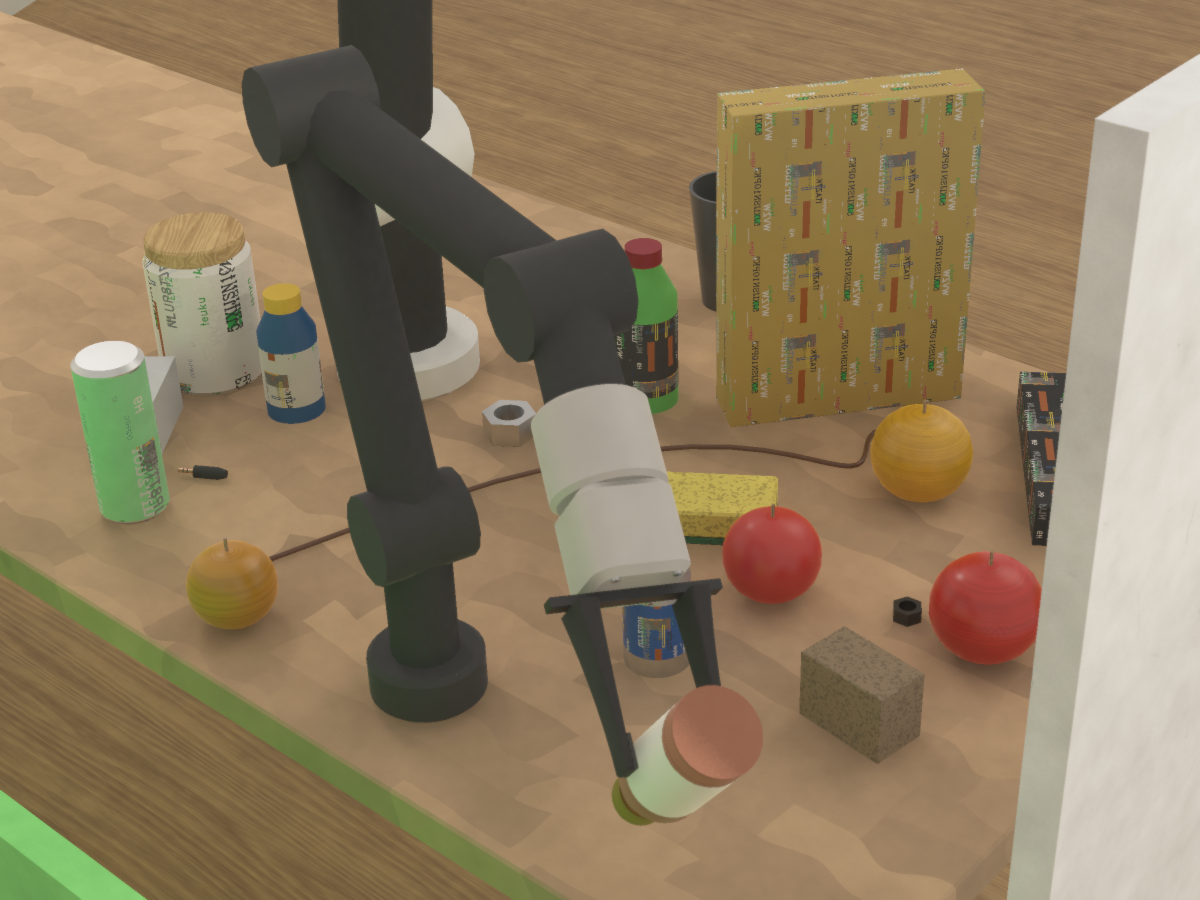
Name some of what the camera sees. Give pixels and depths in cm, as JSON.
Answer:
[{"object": "jar", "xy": [204, 301], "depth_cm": 156.3}, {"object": "bottle", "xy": [651, 329], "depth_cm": 152.6}]

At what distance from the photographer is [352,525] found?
3.962 feet

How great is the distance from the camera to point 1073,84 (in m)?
4.080

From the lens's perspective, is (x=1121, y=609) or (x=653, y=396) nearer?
(x=1121, y=609)

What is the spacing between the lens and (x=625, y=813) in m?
0.991

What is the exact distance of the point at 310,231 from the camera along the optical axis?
3.757 ft

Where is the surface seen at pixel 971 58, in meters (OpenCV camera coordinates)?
(0.821, -0.866, 4.229)

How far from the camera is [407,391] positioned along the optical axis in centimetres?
117.1

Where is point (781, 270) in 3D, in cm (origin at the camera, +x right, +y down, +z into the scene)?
(14.0, -13.9, 147.8)

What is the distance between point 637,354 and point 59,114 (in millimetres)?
951

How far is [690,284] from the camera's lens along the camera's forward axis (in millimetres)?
1763

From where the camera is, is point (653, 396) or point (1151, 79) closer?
point (653, 396)

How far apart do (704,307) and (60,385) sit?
568 millimetres

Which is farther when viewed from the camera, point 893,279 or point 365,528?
point 893,279

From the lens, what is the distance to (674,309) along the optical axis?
60.34 inches

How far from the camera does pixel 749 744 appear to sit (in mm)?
907

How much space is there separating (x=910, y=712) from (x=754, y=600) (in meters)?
0.172

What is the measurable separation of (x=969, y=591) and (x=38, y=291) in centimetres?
97.3
